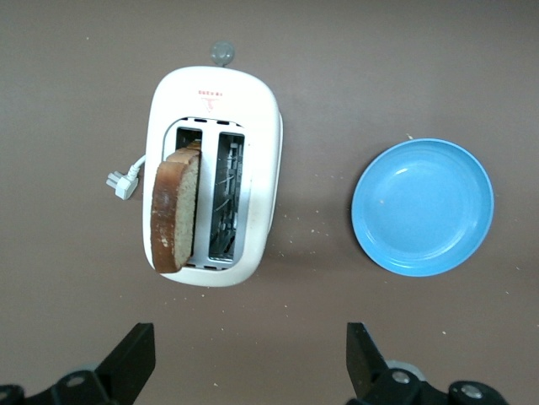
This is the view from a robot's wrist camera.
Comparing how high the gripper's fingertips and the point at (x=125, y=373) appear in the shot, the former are higher.
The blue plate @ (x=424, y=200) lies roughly 39.4 cm from the fingertips.
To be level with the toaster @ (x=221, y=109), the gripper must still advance 15.7 cm.
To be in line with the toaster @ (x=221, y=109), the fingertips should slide 3.8 cm left.
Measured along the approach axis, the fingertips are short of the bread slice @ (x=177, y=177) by 9.8 cm.
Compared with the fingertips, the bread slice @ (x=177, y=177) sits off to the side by 6.4 cm left.
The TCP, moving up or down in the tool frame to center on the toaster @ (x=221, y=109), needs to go 14.1 cm up.
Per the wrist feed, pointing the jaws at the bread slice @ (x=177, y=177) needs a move up.
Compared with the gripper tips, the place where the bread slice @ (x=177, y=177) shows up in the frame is higher.
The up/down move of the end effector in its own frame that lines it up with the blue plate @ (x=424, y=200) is 4.3 cm up.
